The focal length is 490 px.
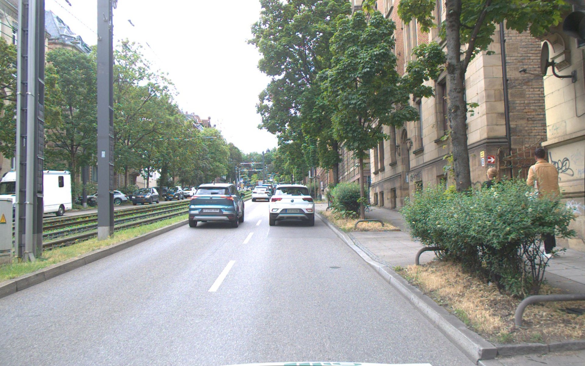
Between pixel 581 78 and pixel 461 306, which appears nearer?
pixel 461 306

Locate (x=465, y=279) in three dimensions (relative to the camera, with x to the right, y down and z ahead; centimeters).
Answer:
(223, 126, 652)

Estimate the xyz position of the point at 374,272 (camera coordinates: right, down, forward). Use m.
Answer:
(1.39, 1.58, 8.85)

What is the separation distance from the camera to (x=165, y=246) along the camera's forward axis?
41.8 feet

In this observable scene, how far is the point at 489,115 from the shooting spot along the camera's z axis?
13155 mm

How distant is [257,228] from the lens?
18.0m

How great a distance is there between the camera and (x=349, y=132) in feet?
51.4

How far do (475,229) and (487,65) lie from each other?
9018 millimetres

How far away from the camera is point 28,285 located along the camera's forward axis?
24.0 feet

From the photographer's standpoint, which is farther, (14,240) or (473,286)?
(14,240)

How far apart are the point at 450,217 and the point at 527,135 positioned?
27.7ft

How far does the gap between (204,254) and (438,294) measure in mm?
6341

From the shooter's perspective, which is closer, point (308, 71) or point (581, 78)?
point (581, 78)

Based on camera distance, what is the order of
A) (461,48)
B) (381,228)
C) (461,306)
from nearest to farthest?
(461,306)
(461,48)
(381,228)

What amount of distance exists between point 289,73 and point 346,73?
8846 mm

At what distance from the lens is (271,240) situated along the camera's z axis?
1406cm

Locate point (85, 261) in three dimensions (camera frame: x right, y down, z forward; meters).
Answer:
(-4.06, 1.49, 9.41)

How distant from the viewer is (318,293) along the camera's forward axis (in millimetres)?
7244

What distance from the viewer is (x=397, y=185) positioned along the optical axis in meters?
23.5

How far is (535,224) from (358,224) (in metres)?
10.7

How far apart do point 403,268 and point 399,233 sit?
5940 millimetres

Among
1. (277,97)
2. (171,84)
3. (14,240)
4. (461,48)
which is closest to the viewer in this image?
(461,48)

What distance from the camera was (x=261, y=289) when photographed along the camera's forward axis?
7388 millimetres
